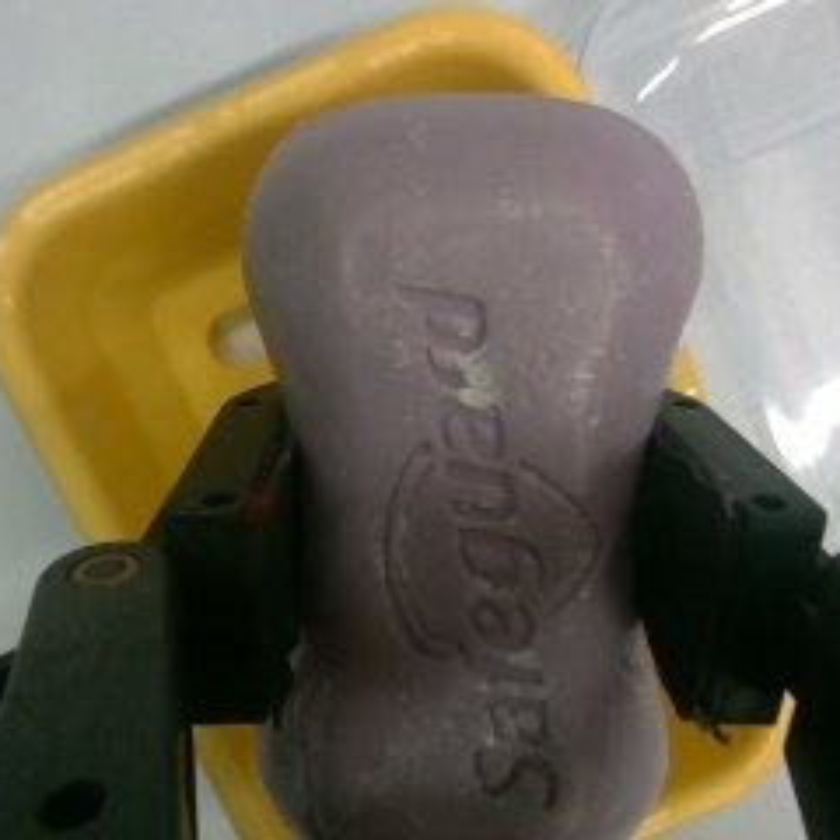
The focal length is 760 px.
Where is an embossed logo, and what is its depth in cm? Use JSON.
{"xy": [488, 540], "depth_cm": 7.8}
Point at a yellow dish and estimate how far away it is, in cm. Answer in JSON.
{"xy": [113, 288], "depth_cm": 12.1}
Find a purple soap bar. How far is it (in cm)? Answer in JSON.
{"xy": [474, 239], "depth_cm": 7.3}
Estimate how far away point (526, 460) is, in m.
0.077
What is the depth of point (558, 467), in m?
0.077
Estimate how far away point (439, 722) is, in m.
0.079
